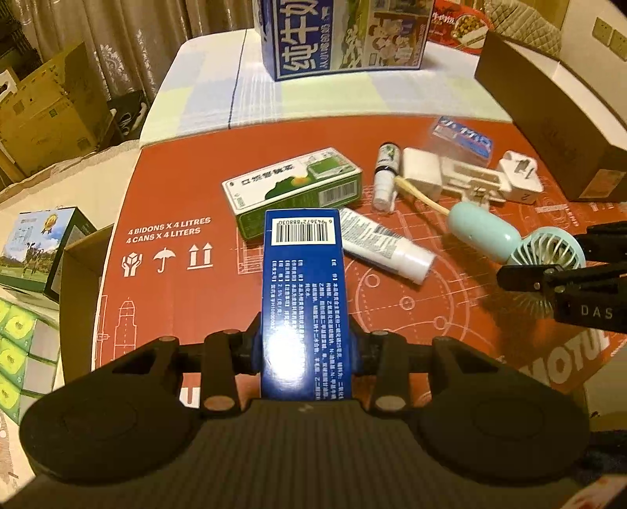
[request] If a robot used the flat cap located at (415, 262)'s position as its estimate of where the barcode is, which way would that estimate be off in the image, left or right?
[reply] right
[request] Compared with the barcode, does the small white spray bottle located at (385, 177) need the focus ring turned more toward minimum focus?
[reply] no
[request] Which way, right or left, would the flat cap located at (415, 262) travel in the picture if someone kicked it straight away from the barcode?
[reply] right
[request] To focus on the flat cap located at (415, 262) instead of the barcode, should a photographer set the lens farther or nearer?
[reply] farther
